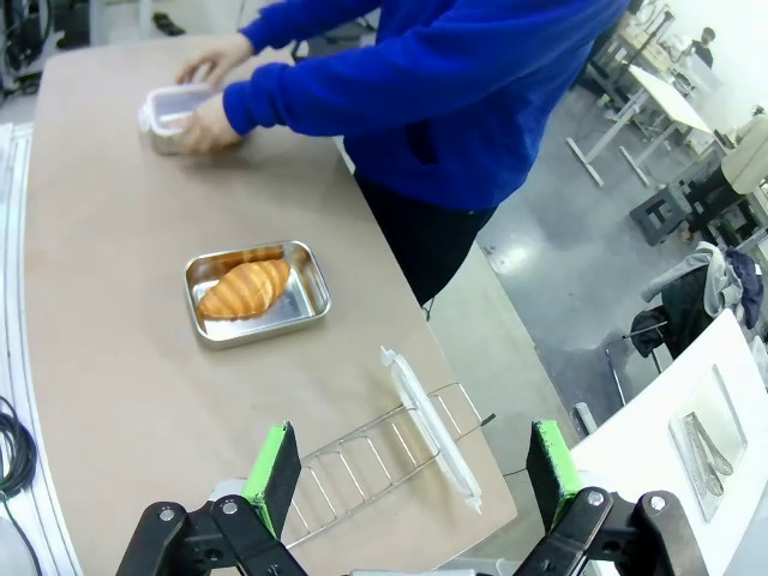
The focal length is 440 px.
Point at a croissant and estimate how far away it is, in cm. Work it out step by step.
Location: (252, 287)
Opposite edges: (242, 264), (247, 316)
Span in the image = √((247 - 242)² + (316 - 264)²) = 52 px
Real span ≈ 7.3 cm
Distance from the camera = focal length · real span / span in the image = 440 · 7.3 / 52 = 61.8 cm
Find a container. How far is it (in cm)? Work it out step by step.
Location: (305, 303)
Opposite edges: (189, 308), (322, 274)
Span in the image = √((322 - 189)² + (308 - 274)²) = 137 px
Real span ≈ 19.4 cm
Distance from the camera = focal length · real span / span in the image = 440 · 19.4 / 137 = 62.3 cm
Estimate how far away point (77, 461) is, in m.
0.415
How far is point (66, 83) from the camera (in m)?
0.665
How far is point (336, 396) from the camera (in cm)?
58.6
